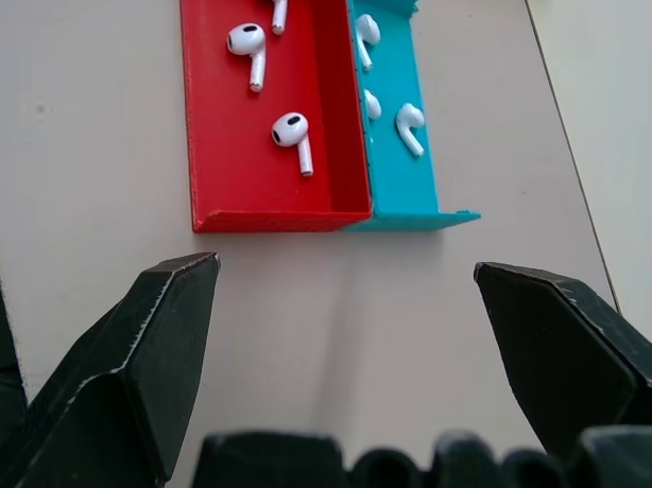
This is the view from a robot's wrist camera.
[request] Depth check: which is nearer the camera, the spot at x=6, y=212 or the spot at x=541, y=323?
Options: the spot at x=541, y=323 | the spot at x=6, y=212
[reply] the spot at x=541, y=323
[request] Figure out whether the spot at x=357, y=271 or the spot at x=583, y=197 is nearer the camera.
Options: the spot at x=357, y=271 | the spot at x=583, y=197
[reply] the spot at x=357, y=271
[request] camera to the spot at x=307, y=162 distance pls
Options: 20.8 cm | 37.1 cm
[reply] 20.8 cm
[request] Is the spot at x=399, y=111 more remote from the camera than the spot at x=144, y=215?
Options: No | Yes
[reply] Yes
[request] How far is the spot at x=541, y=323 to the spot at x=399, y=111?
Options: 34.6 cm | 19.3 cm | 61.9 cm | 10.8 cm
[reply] 19.3 cm
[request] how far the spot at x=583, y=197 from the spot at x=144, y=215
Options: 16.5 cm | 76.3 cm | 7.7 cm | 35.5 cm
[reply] 35.5 cm
